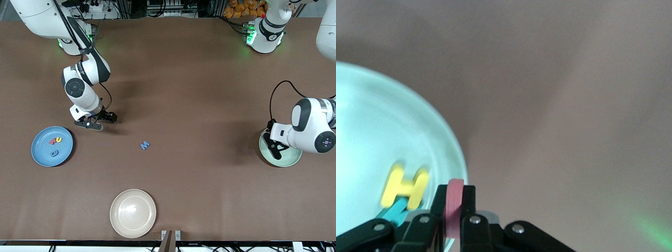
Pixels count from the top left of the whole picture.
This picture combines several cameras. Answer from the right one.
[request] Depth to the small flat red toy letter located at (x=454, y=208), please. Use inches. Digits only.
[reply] 5.0
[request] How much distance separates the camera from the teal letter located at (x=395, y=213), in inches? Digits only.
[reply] 7.6
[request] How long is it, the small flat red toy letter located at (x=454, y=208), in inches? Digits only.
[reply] 1.1
